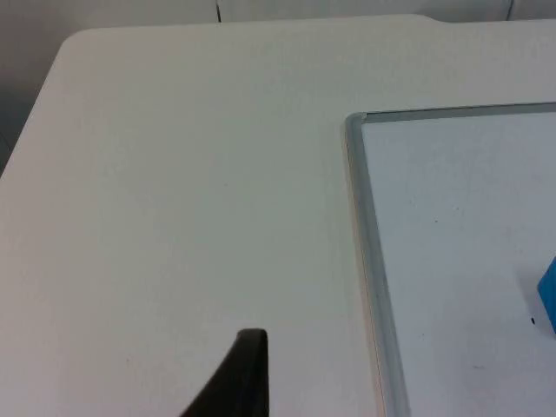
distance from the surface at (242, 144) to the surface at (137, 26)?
11.4 inches
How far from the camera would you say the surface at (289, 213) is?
19.6 inches
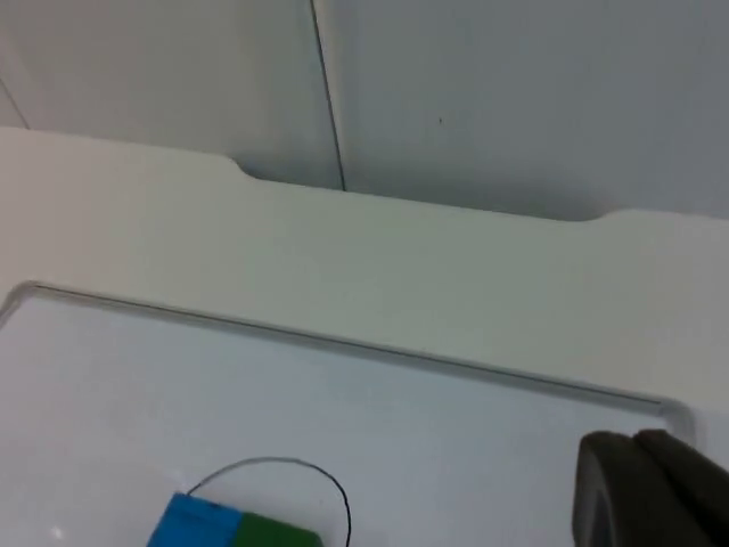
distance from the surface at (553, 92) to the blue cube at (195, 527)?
17.2 inches
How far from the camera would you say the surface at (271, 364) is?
22.3 inches
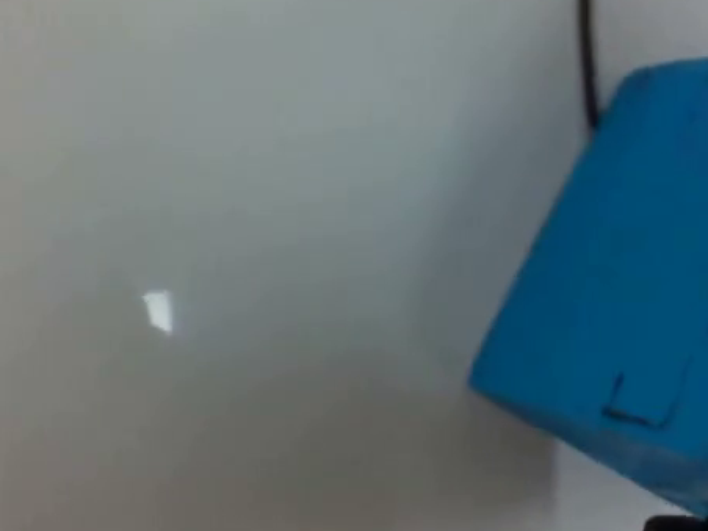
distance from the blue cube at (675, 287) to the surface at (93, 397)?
2.9 inches
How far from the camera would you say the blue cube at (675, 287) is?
4.7 inches
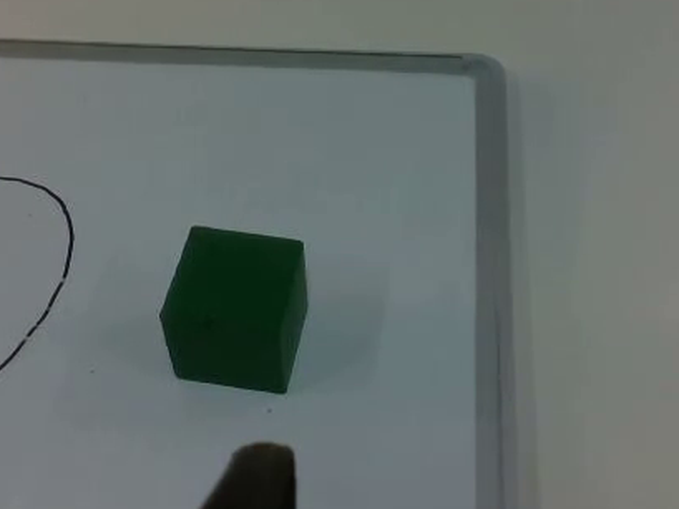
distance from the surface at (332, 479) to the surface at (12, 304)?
6.9 inches
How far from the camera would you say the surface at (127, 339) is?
17.8 inches
